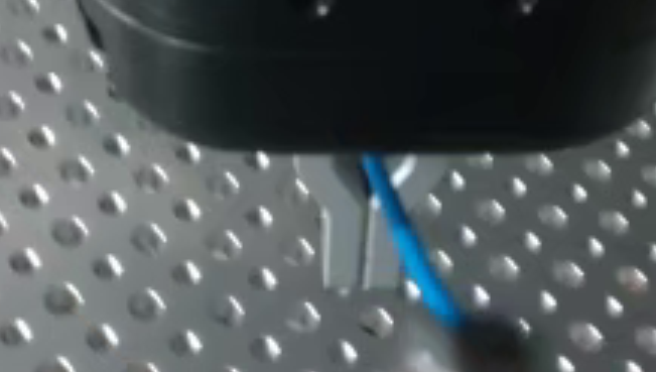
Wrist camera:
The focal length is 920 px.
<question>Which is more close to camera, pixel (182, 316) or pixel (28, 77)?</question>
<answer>Pixel (182, 316).</answer>
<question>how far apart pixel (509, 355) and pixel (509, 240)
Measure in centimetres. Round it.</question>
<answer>4 cm.</answer>
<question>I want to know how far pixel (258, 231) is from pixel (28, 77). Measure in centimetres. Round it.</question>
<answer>8 cm.</answer>
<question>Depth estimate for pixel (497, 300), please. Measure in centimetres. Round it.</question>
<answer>25 cm.</answer>
